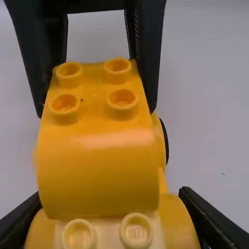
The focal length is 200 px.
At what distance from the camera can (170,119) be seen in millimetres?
139

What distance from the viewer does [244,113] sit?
5.60 inches

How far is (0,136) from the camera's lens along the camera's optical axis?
0.131 m

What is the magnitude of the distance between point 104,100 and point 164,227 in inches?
1.75

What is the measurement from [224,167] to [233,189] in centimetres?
1.3

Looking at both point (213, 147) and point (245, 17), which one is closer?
point (213, 147)

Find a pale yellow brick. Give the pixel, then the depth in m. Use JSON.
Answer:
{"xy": [108, 240], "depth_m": 0.058}

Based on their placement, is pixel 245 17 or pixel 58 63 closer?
pixel 58 63

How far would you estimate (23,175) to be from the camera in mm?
112

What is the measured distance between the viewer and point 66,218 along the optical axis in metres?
0.060

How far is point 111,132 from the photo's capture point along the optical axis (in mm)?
60

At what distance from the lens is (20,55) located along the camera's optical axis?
19.5 cm

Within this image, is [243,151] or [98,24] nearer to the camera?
[243,151]

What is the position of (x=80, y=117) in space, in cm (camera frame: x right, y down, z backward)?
(-1.4, -0.2, -6.3)

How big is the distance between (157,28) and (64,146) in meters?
0.053

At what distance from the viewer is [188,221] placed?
0.064 m

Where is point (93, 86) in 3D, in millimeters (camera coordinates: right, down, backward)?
(-11, -14, -73)

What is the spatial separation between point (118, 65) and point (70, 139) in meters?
0.036
